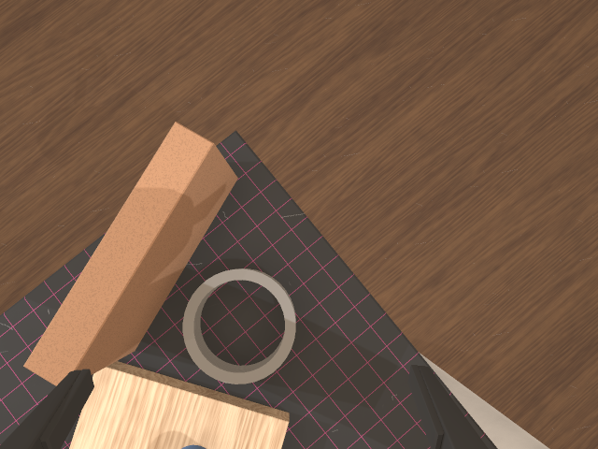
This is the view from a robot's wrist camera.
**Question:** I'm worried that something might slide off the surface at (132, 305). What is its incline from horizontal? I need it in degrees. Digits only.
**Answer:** 90

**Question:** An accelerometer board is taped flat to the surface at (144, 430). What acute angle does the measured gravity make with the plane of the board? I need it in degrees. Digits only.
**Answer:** 90

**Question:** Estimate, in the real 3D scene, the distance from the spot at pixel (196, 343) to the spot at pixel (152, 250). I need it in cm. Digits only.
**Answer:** 11

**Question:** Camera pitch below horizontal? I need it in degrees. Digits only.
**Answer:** 85

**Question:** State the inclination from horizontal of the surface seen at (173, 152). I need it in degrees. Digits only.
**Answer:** 0

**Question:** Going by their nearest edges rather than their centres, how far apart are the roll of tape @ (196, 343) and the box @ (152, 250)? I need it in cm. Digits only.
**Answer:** 2

